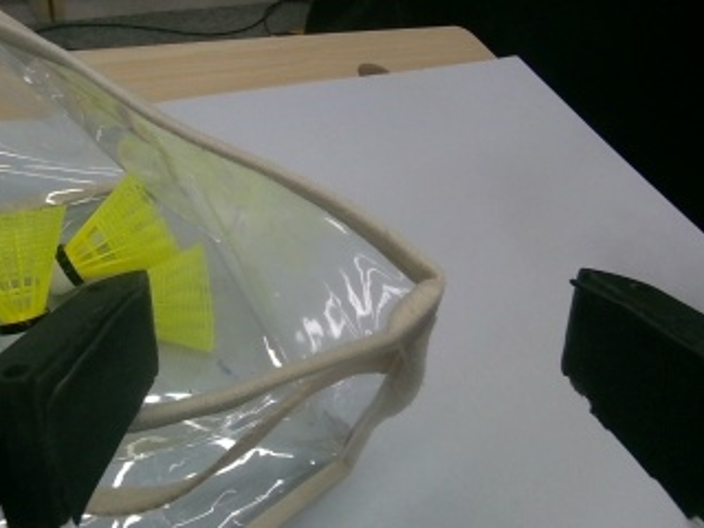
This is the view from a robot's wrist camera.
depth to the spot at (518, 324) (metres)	0.408
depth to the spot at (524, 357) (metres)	0.390
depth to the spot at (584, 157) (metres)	0.605
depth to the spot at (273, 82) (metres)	0.497
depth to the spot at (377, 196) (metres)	0.427
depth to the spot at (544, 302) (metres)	0.435
